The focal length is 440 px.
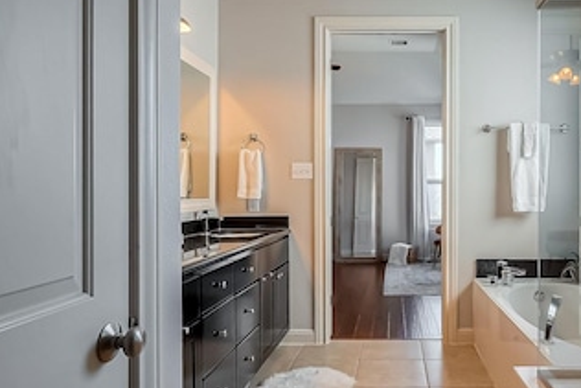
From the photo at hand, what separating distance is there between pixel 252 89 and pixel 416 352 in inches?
88.7

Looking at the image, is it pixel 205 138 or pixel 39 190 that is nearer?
pixel 39 190

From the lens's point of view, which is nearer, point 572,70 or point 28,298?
point 28,298

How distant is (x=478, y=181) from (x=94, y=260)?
9.42 feet

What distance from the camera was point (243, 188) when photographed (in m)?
3.34

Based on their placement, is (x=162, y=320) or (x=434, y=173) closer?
(x=162, y=320)

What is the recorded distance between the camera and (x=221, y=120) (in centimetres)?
352

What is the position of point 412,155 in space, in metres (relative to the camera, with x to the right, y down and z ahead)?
(2.09, -0.65, 7.13)

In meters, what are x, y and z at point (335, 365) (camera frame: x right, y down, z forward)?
(0.32, 1.10, 2.87)

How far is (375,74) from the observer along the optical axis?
608 cm

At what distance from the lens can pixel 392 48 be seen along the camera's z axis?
5.11 meters

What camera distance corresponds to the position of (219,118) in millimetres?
3511

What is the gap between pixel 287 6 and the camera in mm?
3370

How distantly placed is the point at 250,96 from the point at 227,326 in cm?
185

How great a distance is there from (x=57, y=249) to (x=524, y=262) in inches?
120

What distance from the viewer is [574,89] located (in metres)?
2.21

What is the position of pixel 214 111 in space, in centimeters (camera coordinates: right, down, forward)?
(-50, -60, 343)

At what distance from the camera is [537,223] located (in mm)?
2898

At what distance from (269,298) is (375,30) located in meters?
2.06

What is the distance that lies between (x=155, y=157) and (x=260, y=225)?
8.34 feet

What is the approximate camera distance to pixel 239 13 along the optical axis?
3455 millimetres

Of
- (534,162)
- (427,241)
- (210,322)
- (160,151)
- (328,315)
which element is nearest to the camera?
(160,151)

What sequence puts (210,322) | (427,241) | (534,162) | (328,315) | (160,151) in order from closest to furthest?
(160,151), (210,322), (534,162), (328,315), (427,241)
